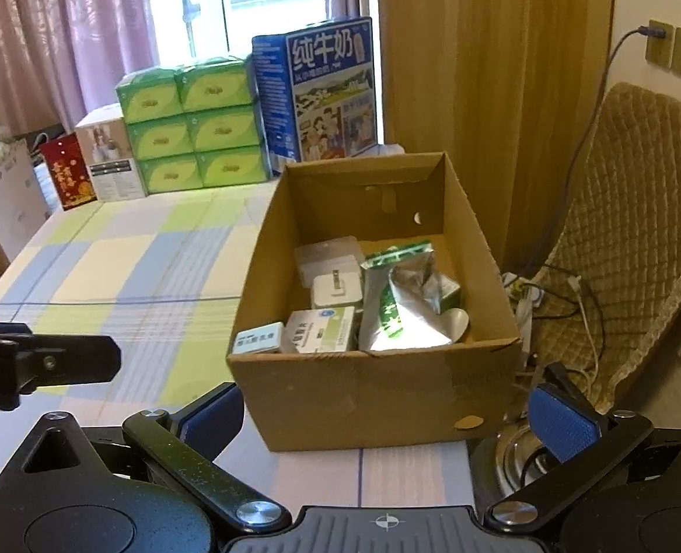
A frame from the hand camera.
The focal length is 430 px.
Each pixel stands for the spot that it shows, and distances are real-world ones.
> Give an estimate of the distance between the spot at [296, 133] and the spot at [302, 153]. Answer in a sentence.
A straight line from the spot at [296, 133] to the spot at [302, 153] would be 0.042 metres long.
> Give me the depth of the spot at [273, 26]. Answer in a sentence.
The spot at [273, 26] has a depth from the camera of 1.670 metres.
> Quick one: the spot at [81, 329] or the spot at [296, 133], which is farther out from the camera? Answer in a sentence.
For the spot at [296, 133] versus the spot at [81, 329], the deeper object is the spot at [296, 133].
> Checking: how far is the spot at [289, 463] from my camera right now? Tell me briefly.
The spot at [289, 463] sits 0.371 metres from the camera.
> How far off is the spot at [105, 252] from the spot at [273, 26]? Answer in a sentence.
The vector from the spot at [273, 26] to the spot at [105, 252] has a length of 1.427 metres.
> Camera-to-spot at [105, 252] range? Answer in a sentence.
Relative to the camera, the spot at [105, 252] sits at a depth of 0.696 metres.
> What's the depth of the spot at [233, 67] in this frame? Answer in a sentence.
Relative to the camera, the spot at [233, 67] sits at a depth of 0.666 metres.
